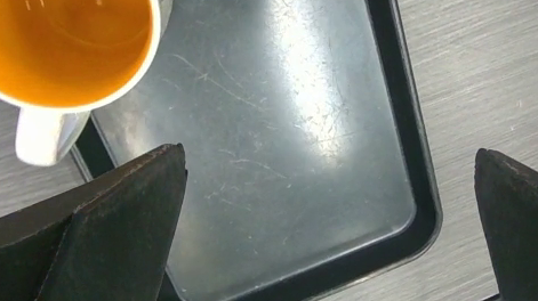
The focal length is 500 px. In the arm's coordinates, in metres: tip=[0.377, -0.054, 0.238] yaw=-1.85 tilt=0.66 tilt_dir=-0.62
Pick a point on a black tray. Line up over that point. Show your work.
Black tray: pixel (274, 87)
Going straight down, the gripper lands at: (254, 44)
Offset right in the picture ~ 0.015 m
Offset up in the picture ~ -0.033 m
Picture right, in the arm's axes = (cos(yaw), sin(yaw)) = (cos(-1.85), sin(-1.85)) = (-0.276, -0.961)
Picture up, in the arm's axes = (-sin(yaw), cos(yaw)) = (0.961, -0.276)
Move = offset right * picture right + offset up * picture up = 0.015 * (-0.276, -0.961) + (-0.033) * (0.961, -0.276) = (-0.036, -0.005) m
Goal = tip + move = (0.377, -0.054) + (-0.036, -0.005) = (0.341, -0.059) m
Length of the move = sqrt((-0.036)**2 + (-0.005)**2) = 0.036 m
Lined up before the move (within 0.02 m)? 0.036 >= 0.02, so no
